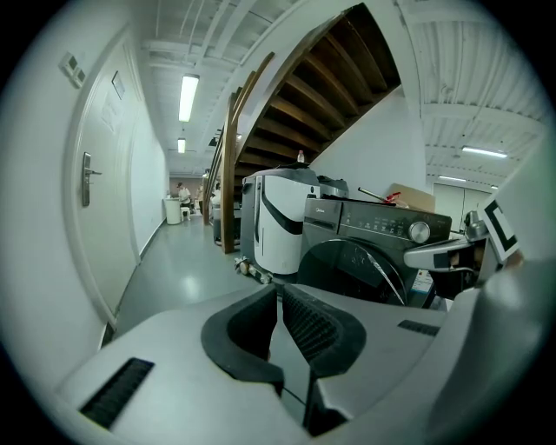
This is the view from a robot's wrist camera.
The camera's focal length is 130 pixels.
proximity winner the spot at <209, 189> vs the spot at <255, 189>: The spot at <255, 189>.
front-most of the spot at <356, 149>, the spot at <157, 235>: The spot at <356, 149>.
d(the door at <352, 265>, the spot at <200, 125>): 13.9 ft.
